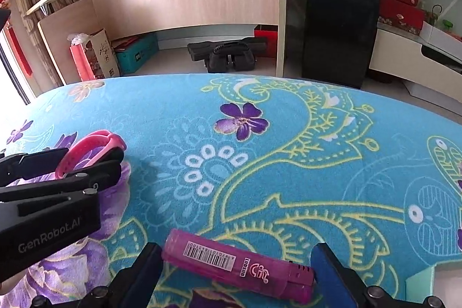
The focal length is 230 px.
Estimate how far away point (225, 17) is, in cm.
99.8
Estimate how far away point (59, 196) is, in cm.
8.7
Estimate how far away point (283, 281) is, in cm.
10.6
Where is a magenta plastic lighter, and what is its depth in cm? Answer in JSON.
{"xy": [239, 270], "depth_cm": 10.8}
